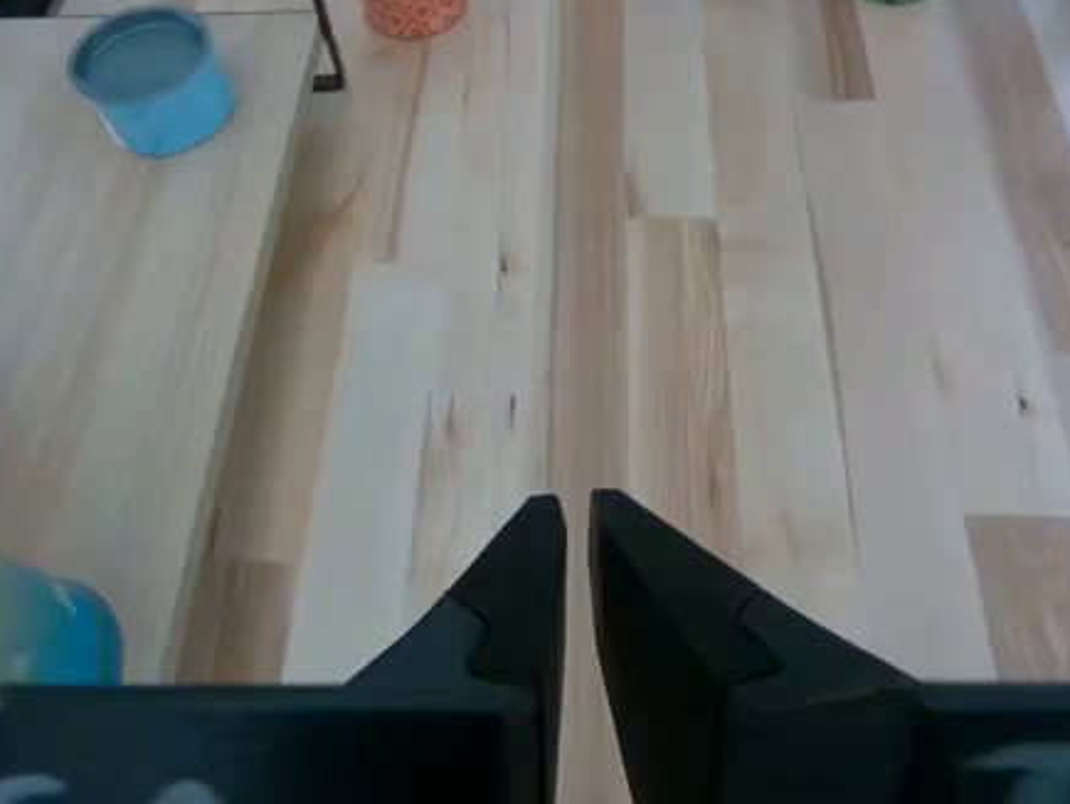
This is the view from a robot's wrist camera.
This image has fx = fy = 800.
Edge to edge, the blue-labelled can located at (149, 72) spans 6 centimeters.
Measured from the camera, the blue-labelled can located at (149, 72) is 36 centimeters away.
